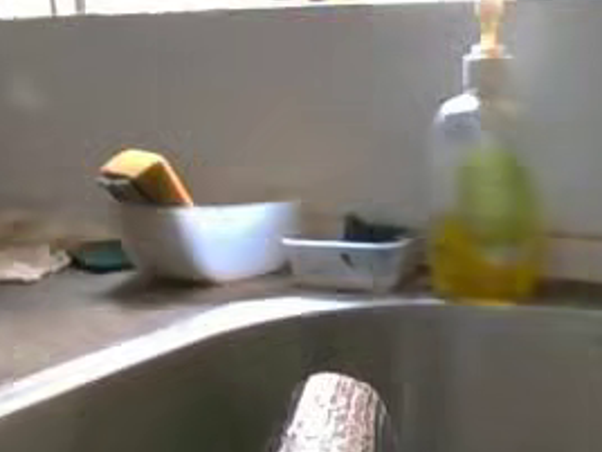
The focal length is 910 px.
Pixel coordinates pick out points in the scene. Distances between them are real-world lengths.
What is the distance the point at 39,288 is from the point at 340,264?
212mm

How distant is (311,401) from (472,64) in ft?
1.61

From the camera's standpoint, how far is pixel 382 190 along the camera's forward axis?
669 mm

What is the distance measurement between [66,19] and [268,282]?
34.4 centimetres

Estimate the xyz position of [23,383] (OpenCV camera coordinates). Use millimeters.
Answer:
(-126, 73, 438)

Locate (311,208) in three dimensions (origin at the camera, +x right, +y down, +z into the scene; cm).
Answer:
(0.9, -1.3, 70.7)

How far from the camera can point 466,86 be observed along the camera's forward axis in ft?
1.85

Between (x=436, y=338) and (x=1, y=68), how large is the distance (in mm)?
514

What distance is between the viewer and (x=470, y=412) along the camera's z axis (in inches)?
22.27

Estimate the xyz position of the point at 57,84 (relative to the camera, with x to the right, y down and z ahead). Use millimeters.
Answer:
(-206, -119, 853)

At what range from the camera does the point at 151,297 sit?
0.61 meters

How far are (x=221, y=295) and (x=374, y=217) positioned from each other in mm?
135

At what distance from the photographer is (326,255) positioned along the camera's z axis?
603mm

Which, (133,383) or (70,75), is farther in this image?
(70,75)

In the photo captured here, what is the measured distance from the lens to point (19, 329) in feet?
1.78

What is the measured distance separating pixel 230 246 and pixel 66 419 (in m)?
0.22

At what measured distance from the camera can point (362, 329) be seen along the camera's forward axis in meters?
0.57

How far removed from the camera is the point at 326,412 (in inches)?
3.36

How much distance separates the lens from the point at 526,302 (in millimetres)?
563
